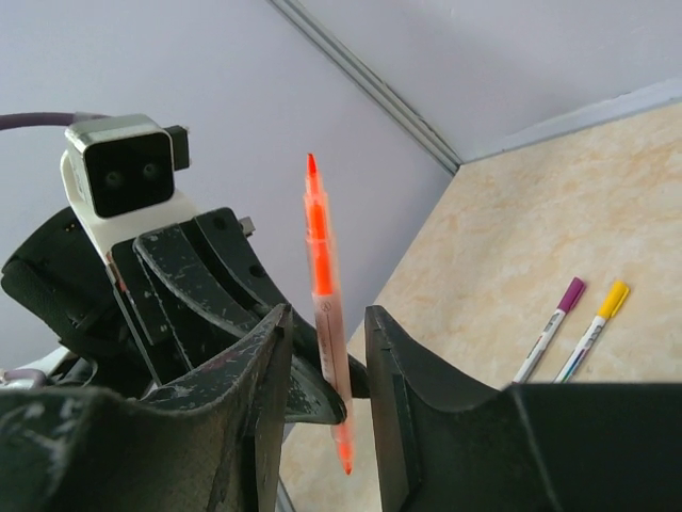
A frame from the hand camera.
Q1. To keep clear of the purple cap at (x=571, y=296), which way should the gripper head, right or left, from the camera's view?
A1. Left.

Q2. Suppose two grippers wait at opposite side edges of the image. Which one, right or left, has the longer reach to the purple cap at (x=571, y=296)?
A2. Left.

